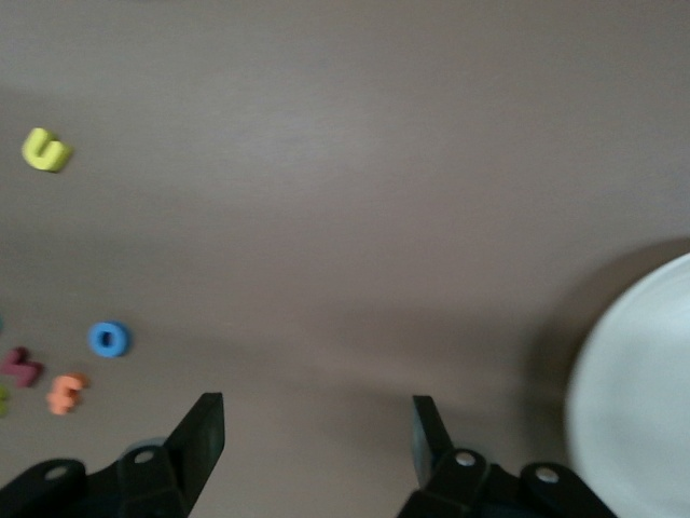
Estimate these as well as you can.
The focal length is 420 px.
- Check the distance from my fingertips to the beige plate seen at 637,399. Give it in metres. Just the number.
= 0.199
